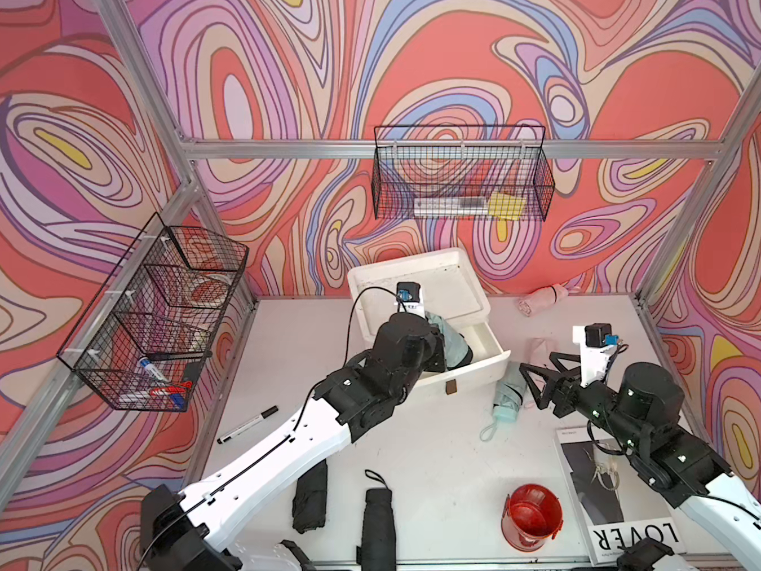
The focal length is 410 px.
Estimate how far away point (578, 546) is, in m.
0.804
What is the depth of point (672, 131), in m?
0.906
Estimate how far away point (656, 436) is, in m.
0.532
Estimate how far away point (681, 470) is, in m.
0.501
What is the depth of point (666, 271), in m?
1.163
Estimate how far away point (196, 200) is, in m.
0.953
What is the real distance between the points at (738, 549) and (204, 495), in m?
0.580
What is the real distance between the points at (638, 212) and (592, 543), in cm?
79.7
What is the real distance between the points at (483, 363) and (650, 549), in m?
0.412
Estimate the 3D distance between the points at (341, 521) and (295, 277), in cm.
70.0
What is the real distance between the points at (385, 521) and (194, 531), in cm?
47.8
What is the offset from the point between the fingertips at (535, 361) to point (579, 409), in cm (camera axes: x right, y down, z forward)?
4.5, 6.8, -8.5
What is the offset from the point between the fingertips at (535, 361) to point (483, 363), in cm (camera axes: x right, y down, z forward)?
-7.3, 1.1, 10.7
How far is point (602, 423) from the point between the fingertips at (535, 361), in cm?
15.0
